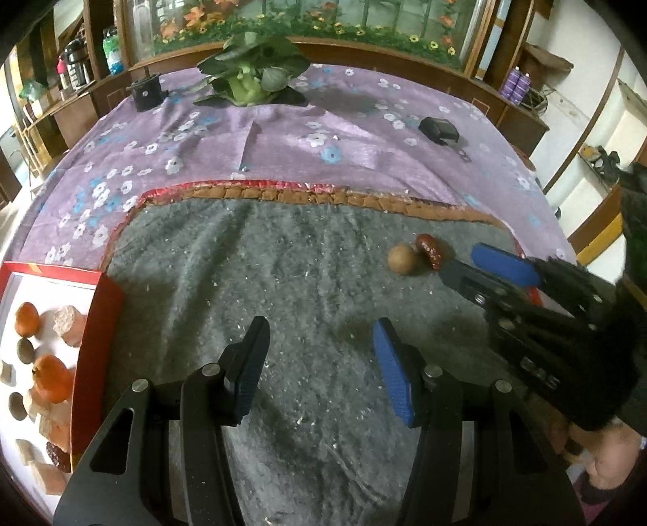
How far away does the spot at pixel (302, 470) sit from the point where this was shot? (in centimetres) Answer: 10.3 centimetres
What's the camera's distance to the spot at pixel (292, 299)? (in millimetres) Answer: 159 millimetres
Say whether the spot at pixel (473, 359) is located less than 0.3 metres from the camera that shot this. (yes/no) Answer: Yes
